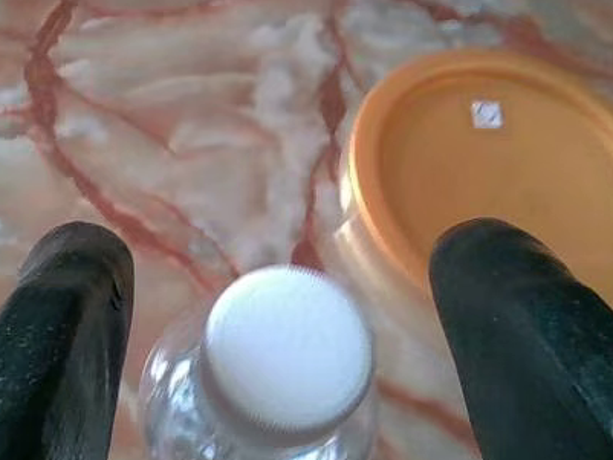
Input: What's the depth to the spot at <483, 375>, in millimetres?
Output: ~91 millimetres.
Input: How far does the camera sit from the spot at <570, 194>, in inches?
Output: ~10 inches.
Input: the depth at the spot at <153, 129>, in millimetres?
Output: ~288 millimetres.
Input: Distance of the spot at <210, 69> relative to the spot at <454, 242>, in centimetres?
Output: ~23 centimetres.
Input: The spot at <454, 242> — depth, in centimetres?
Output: ~11 centimetres.
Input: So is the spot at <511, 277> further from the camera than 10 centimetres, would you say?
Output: No.
